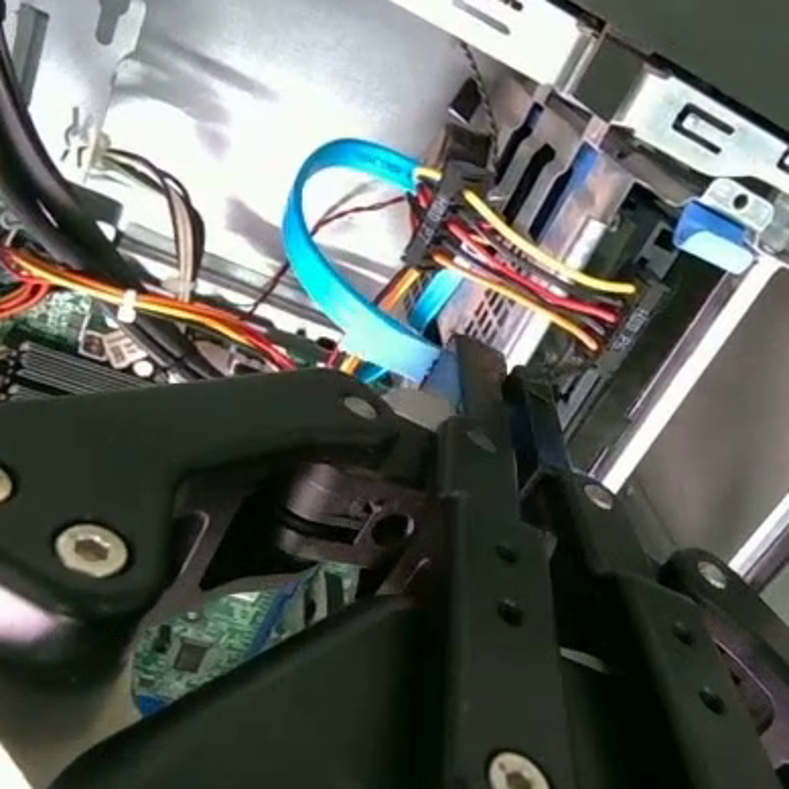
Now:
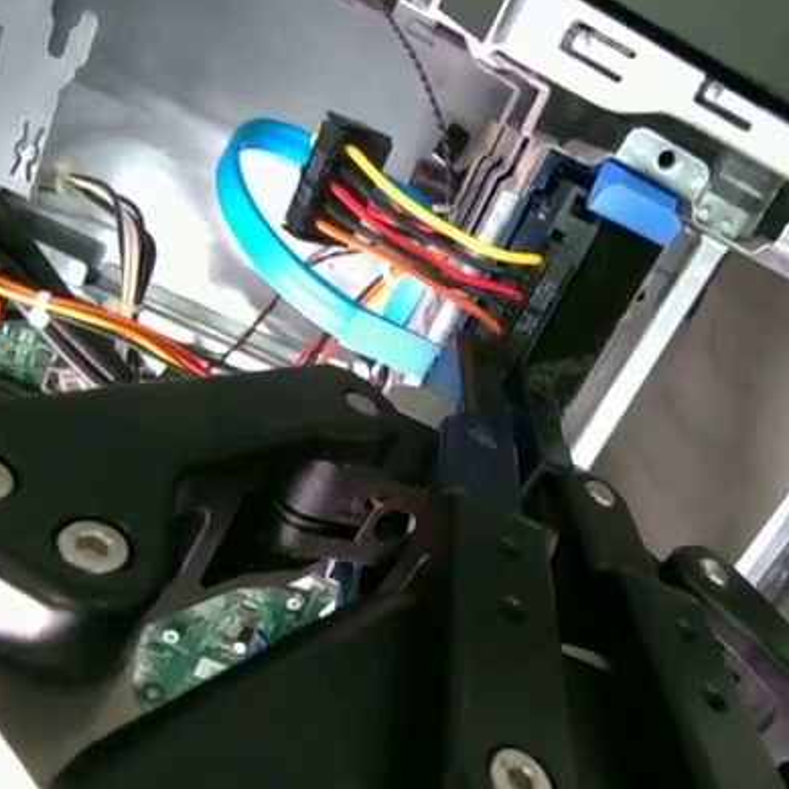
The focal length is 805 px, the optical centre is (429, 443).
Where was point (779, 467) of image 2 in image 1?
[788, 420]
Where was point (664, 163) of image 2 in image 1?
[738, 204]
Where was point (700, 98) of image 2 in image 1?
[781, 163]
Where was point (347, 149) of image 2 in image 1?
[465, 194]
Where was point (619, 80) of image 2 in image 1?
[718, 151]
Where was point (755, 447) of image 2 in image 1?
[763, 397]
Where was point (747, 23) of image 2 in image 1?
out of view
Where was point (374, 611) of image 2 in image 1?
on the gripper
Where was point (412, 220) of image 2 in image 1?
[519, 252]
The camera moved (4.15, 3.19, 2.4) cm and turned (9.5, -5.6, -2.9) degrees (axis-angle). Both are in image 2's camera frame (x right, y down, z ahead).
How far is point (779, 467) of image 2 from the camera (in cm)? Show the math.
In image 1: (788, 420)
Lens distortion: small
Without the rotation = (788, 420) rotated by (-9.5, 5.6, 2.9) degrees = (889, 578)
Parallax in y = 578 - 467 = 111 px
Pixels from centre = 578 - 443 = 135 px
Depth = (focal length * move down - pixels from centre * move ahead) / parallax = (805 * 3.19 - 135 * 2.4) / 111 = (2567.95 - 324) / 111 = 2243.95 / 111 = 20.2 cm
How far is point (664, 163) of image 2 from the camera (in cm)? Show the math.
In image 1: (738, 204)
Lens distortion: small
Without the rotation = (738, 204) rotated by (-9.5, 5.6, 2.9) degrees = (829, 354)
Parallax in y = 354 - 163 = 191 px
Pixels from centre = 354 - 443 = -89 px
Depth = (focal length * move down - pixels from centre * move ahead) / parallax = (805 * 3.19 - (-89) * 2.4) / 191 = (2567.95 - (-213.6)) / 191 = 2781.55 / 191 = 14.6 cm
